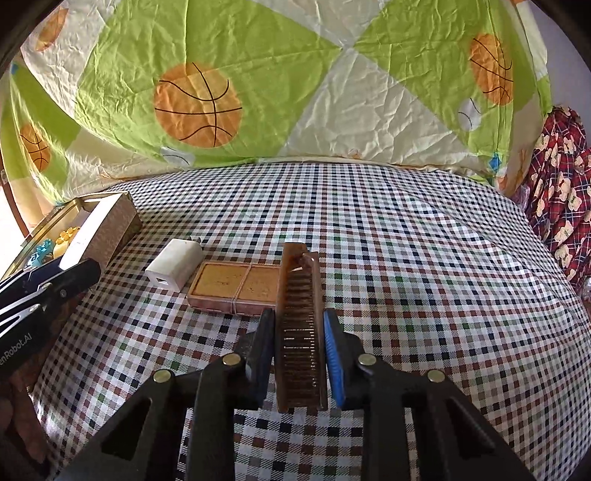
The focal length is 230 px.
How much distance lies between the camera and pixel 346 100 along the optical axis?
310mm

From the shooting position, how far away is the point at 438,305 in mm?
160

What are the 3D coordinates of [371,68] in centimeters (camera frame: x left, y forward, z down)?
(-11.6, 27.2, -26.9)

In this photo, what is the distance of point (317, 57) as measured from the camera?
0.267m

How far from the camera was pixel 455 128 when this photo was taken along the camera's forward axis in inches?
12.40

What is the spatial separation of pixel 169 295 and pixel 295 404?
5.73 inches

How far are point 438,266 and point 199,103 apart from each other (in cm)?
39.5

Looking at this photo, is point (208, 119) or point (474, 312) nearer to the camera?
point (474, 312)

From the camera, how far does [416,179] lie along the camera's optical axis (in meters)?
0.343

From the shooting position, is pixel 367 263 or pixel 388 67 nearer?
pixel 367 263

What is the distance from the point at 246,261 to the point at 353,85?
304mm

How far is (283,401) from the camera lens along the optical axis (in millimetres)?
86

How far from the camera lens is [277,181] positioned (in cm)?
33.8

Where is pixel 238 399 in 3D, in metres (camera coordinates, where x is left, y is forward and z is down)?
(0.019, 0.061, 0.051)

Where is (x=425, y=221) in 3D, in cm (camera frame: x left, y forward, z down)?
(-16.1, 25.6, -2.5)

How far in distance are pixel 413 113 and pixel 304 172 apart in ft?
0.716

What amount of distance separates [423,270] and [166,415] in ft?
0.711

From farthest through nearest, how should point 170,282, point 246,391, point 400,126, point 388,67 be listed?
1. point 400,126
2. point 388,67
3. point 170,282
4. point 246,391

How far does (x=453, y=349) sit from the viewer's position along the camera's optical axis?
0.418ft

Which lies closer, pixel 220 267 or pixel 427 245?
pixel 220 267

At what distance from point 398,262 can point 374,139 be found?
245mm

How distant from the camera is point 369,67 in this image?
0.272 metres

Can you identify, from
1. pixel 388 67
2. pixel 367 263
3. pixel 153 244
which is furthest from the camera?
pixel 388 67
